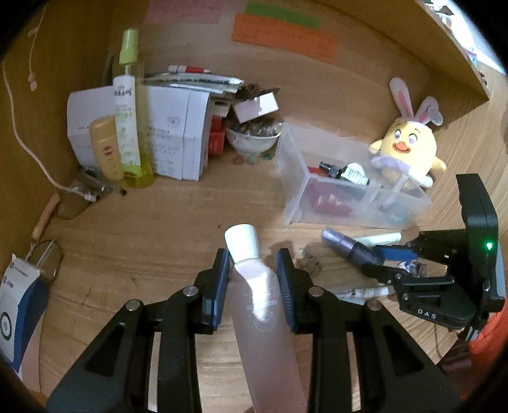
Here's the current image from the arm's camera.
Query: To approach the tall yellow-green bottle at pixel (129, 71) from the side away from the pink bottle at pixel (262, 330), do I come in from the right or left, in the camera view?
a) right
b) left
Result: b
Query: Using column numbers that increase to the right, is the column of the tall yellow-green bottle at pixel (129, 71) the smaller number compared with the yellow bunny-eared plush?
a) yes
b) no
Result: a
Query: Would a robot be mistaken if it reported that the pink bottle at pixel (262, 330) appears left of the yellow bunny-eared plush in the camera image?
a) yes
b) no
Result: b
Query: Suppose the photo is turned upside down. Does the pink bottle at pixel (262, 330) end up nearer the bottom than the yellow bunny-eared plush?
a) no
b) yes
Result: a
